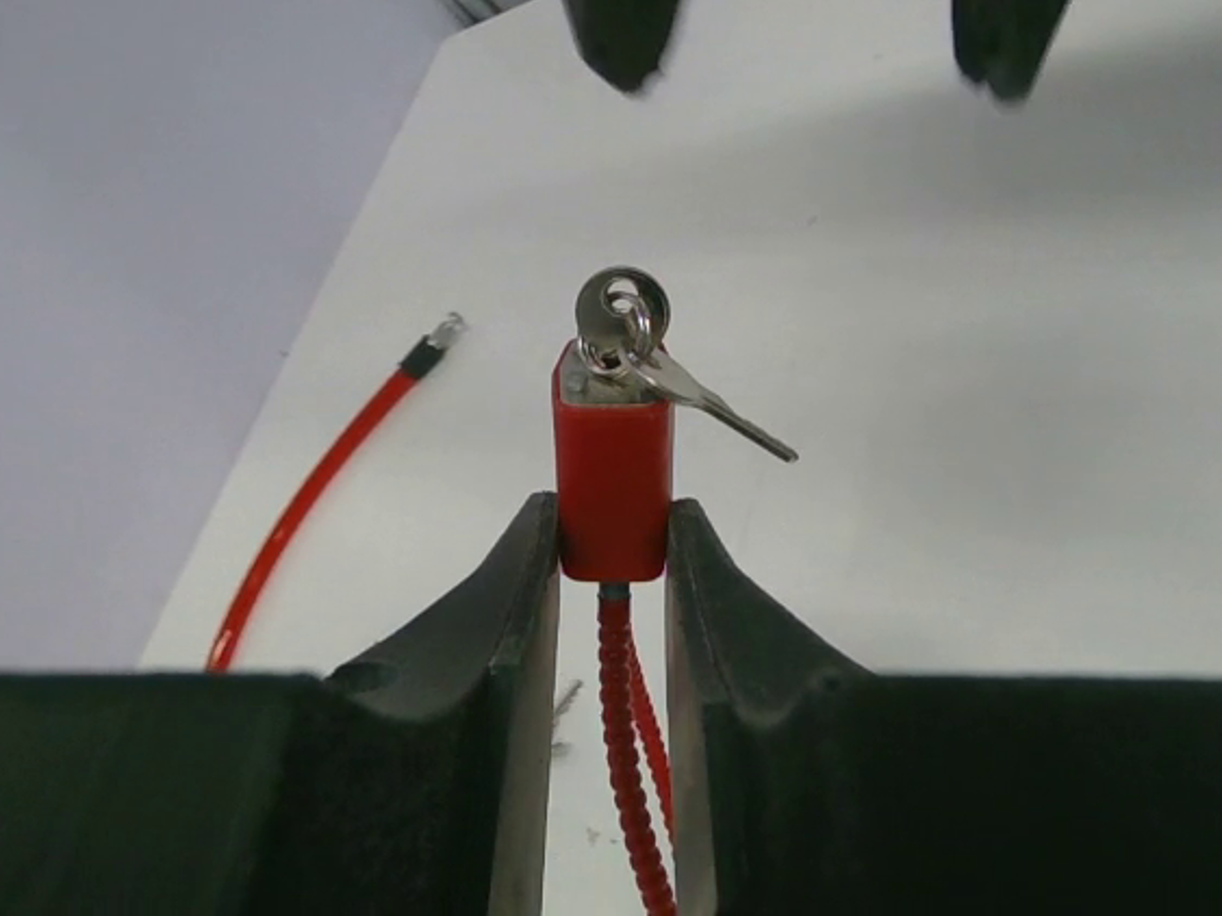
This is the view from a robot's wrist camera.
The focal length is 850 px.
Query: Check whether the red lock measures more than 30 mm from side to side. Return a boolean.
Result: False
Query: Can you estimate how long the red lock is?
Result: 32 mm.
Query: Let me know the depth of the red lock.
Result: 121 mm.
